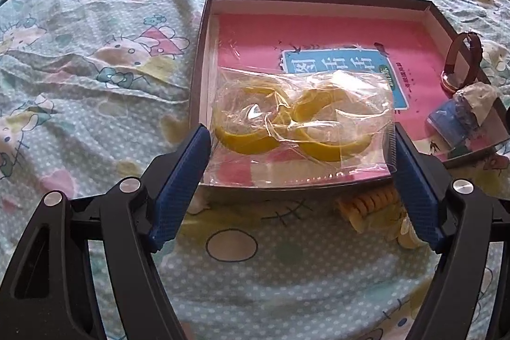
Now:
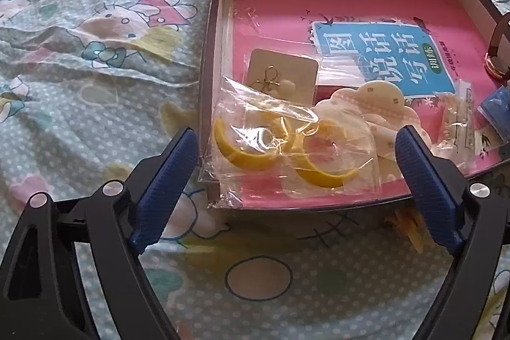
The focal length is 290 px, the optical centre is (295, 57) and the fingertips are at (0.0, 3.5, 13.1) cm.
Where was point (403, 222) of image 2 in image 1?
[345, 210]
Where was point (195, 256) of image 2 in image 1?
[184, 227]
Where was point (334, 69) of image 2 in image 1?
[297, 89]
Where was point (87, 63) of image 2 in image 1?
[102, 84]
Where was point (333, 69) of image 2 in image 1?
[296, 88]
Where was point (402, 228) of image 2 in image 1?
[345, 214]
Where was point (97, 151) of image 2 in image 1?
[111, 151]
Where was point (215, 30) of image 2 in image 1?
[203, 59]
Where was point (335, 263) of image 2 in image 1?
[292, 239]
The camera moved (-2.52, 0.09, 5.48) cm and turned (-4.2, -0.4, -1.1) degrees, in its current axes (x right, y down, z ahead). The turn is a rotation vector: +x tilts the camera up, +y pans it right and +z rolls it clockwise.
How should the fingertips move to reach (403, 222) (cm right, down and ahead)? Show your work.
In image 1: (345, 210)
Lens distortion: too large to triangulate
Depth by eye ≈ 13.7 cm
Right of the camera ≈ 6.2 cm
Down from the camera ≈ 9.4 cm
Offset = (right, down, depth) − fingertips = (6.2, 9.4, 13.7) − (0.0, 3.5, 13.1) = (6.2, 5.9, 0.6) cm
Between the fingers? no
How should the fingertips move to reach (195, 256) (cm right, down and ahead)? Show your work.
In image 1: (184, 227)
Lens distortion: too large to triangulate
Depth by eye ≈ 11.5 cm
Right of the camera ≈ -5.1 cm
Down from the camera ≈ 10.2 cm
Offset = (right, down, depth) − fingertips = (-5.1, 10.2, 11.5) − (0.0, 3.5, 13.1) = (-5.1, 6.7, -1.6) cm
Between the fingers? no
